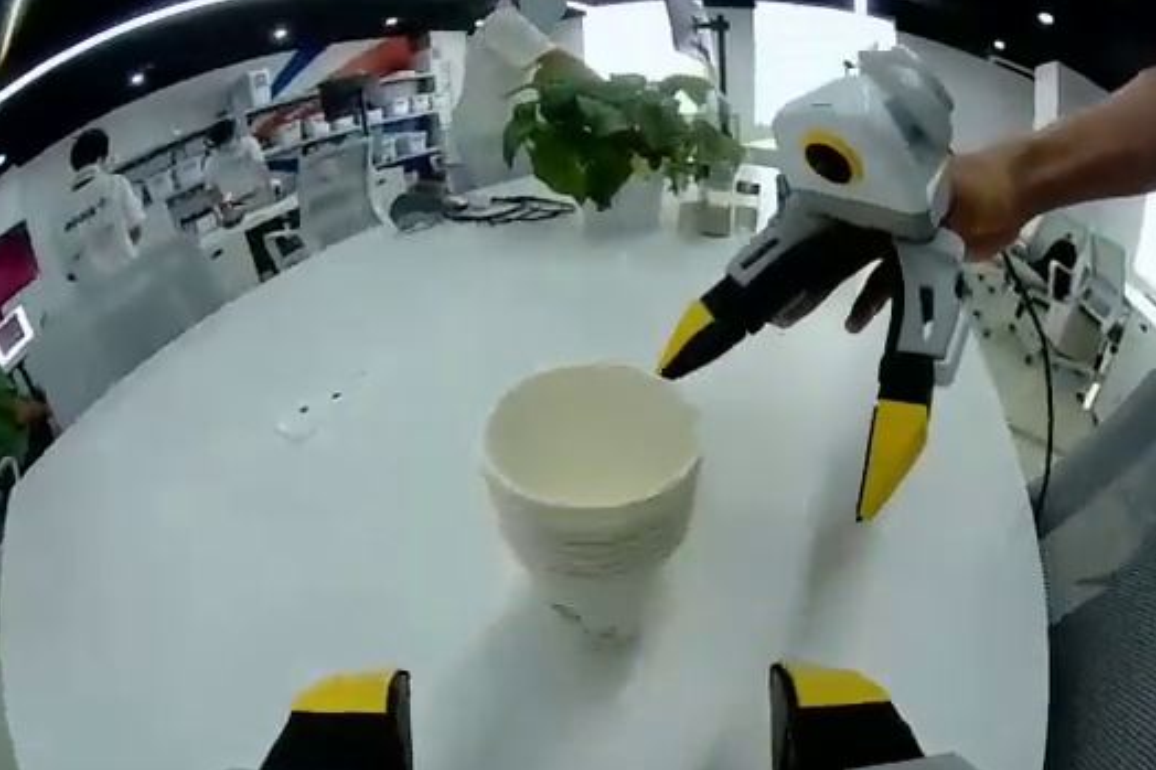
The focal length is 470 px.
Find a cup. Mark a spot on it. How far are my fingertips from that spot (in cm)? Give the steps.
Where the fingertips would meet: at (576, 637), depth ~ 12.4 cm
Cup: at (590, 468), depth ~ 17.7 cm
Forward = object depth - fingertip depth = 17.7 - 12.4 = 5.3 cm
Right of the fingertips ~ 0.4 cm
Down from the fingertips ~ -4.6 cm
Distance = sqrt(forward**2 + right**2 + down**2) = sqrt(5.3**2 + 0.4**2 + (-4.6)**2) = 7.0 cm
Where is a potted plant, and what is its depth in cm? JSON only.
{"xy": [614, 137], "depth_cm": 56.8}
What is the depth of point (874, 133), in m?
0.126
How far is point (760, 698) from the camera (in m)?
0.185
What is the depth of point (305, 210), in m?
1.630
